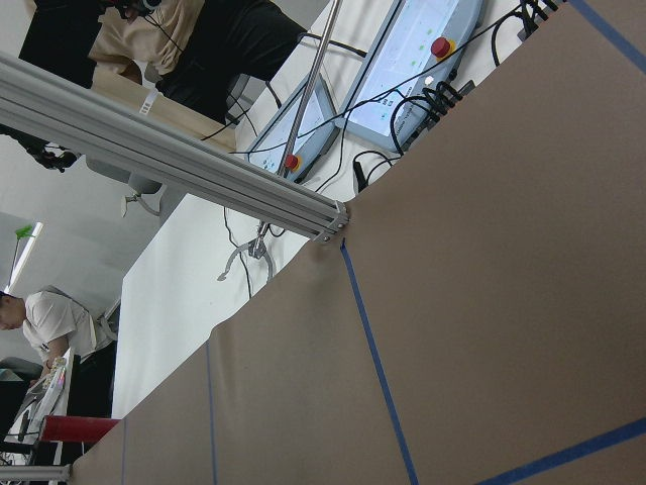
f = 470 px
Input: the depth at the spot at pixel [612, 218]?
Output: The depth is 41.1 cm.
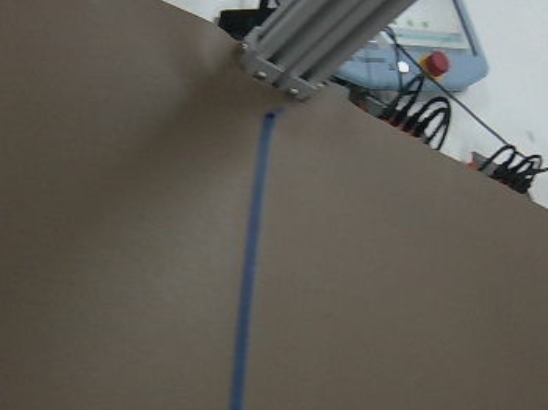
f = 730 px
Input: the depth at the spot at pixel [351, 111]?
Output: The depth is 66.7 cm.
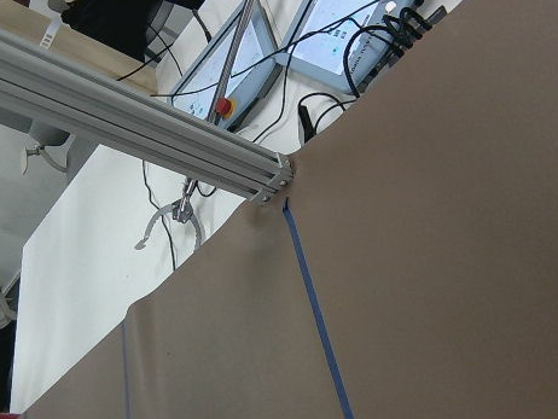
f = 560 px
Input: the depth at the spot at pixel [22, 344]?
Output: The depth is 153.9 cm.
